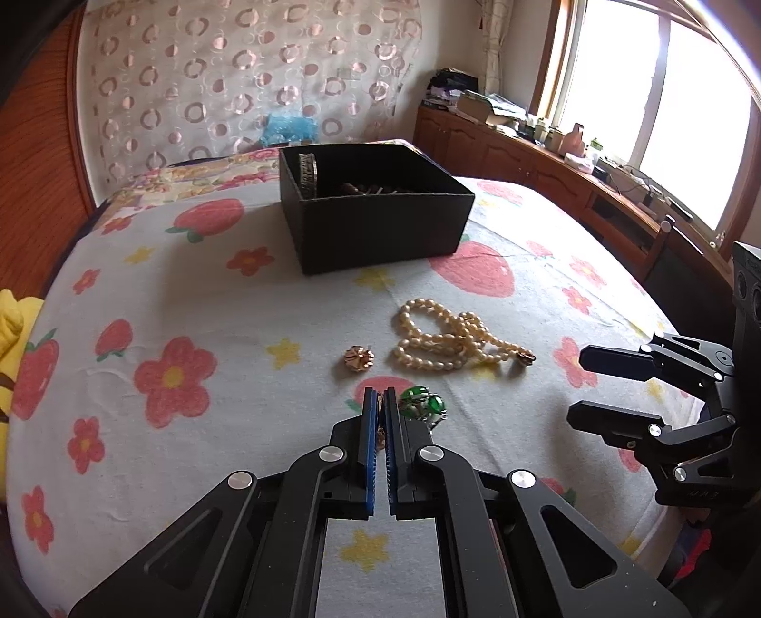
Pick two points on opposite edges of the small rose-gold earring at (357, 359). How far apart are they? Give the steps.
Real size ≈ 1.6 cm
Opposite edges: (343, 359), (374, 359)
Size in pixels = 374 - 343 = 31 px
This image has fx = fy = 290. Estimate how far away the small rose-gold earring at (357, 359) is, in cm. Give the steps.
Depth = focal length × real size / size in pixels = 290 × 1.6 / 31 = 15.0 cm
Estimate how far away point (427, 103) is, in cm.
174.6
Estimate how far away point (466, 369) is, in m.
0.160
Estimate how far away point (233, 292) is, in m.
0.175
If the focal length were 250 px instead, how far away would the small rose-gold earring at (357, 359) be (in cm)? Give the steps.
Depth = focal length × real size / size in pixels = 250 × 1.6 / 31 = 12.9 cm
